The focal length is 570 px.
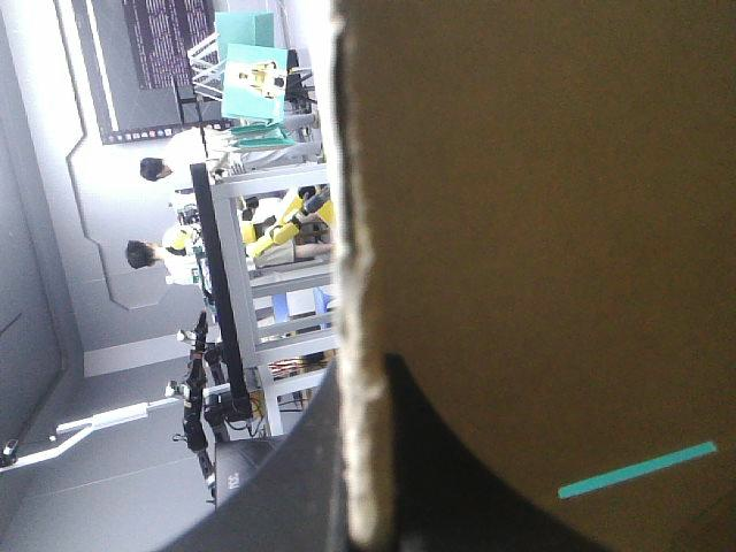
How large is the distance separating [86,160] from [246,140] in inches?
88.13

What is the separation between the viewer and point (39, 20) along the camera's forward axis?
4.503 metres

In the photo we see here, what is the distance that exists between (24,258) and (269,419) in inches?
143.82

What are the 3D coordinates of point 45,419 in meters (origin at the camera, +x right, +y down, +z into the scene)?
(-2.508, 1.356, 4.535)

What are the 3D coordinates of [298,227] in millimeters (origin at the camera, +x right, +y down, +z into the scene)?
(-392, -124, 3423)

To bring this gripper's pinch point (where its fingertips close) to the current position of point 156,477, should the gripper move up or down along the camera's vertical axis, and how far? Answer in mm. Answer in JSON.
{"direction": "down", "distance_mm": 1492}

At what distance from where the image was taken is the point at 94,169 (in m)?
4.814

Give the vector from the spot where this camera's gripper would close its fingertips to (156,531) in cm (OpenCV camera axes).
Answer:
(-121.3, 164.1, 325.5)

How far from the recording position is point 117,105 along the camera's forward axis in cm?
470.7

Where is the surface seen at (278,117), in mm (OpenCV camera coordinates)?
(-476, -732, 3206)

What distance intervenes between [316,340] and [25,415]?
3.581 metres

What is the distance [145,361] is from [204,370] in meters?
3.442

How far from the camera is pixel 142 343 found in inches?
205.33

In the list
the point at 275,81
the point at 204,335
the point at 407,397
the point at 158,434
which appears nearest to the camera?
the point at 407,397

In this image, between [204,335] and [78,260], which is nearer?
[204,335]

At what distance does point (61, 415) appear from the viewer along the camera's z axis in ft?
15.319

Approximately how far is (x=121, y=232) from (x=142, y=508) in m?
2.366

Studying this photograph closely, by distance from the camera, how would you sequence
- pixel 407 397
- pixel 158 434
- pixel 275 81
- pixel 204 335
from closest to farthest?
pixel 407 397, pixel 204 335, pixel 275 81, pixel 158 434

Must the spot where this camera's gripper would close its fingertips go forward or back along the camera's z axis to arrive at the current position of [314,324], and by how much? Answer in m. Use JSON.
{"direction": "forward", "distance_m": 2.403}

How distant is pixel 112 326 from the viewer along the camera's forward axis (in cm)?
516.2

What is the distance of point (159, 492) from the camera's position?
11.990 ft

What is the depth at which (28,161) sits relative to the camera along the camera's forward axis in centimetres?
465.0

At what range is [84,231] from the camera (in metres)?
4.911

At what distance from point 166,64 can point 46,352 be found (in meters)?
2.613

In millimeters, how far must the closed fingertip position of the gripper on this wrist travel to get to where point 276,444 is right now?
1570

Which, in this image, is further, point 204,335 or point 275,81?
point 275,81

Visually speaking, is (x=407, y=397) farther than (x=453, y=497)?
Yes
